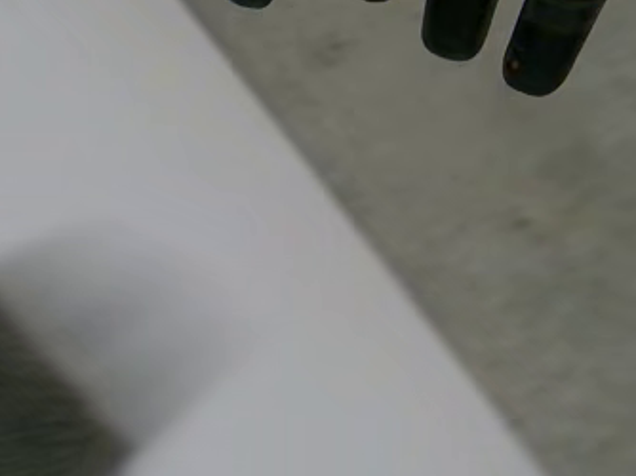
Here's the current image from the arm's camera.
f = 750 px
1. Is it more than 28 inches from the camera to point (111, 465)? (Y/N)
N
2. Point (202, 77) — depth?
around 21.4 inches
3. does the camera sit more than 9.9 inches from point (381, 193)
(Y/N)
Y
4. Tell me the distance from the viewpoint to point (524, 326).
around 24.5 inches
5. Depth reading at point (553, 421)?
around 24.9 inches
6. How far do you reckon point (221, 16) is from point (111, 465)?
around 17.3 inches
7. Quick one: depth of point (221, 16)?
around 25.0 inches
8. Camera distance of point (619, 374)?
around 24.0 inches
